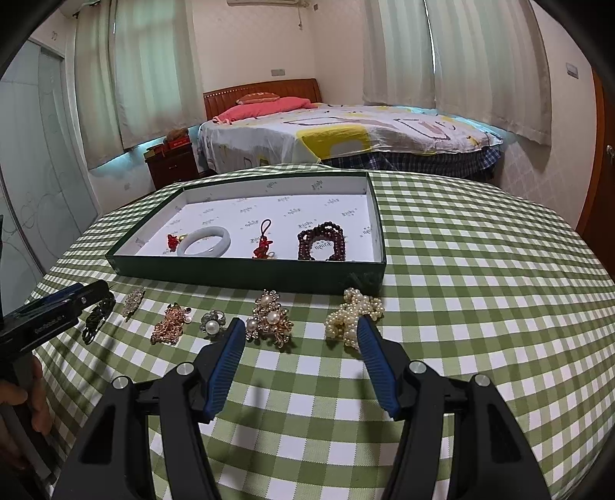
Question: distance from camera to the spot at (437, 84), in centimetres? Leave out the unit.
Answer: 110.1

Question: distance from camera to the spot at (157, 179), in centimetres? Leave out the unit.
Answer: 178.3

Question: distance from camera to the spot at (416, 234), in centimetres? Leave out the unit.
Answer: 24.8

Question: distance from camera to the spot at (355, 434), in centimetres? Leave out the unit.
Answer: 10.7

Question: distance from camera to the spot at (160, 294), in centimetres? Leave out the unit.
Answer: 21.8

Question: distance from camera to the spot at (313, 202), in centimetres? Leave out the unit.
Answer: 33.1

